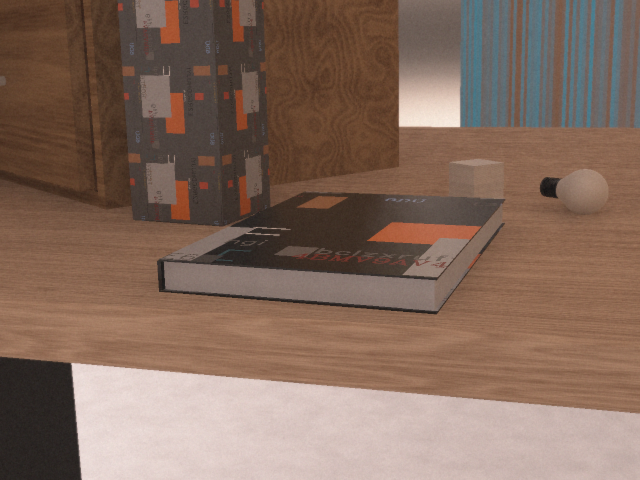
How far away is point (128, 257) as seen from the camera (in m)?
0.508

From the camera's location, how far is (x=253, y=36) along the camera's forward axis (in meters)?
0.605

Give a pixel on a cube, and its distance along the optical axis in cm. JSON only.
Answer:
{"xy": [476, 179], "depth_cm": 63.6}

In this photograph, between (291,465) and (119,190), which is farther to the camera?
(291,465)

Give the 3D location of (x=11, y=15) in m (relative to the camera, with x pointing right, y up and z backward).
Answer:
(-0.243, 0.177, -0.708)

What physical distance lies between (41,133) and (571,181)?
399mm

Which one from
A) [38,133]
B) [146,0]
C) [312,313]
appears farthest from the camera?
[38,133]

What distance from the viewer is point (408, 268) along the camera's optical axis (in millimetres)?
404

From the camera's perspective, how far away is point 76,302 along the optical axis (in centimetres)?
42.1

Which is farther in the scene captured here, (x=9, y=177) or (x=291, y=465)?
(x=291, y=465)

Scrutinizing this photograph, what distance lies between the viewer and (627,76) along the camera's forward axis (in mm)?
4576

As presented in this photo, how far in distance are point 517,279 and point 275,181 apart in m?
0.341

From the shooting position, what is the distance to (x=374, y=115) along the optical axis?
2.648 ft

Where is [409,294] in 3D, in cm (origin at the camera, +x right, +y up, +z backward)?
(3.9, -2.4, -39.5)

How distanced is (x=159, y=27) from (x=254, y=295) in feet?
0.766

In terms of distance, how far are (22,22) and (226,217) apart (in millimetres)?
251

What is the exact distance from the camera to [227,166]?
1.918 feet

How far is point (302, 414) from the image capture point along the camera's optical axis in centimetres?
201.4
